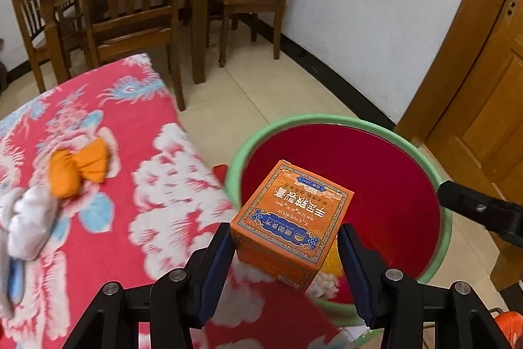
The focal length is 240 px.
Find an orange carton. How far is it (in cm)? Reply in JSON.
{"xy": [284, 231], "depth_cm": 10.5}
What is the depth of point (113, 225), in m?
0.139
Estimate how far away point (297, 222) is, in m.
0.108
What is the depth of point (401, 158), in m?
0.299
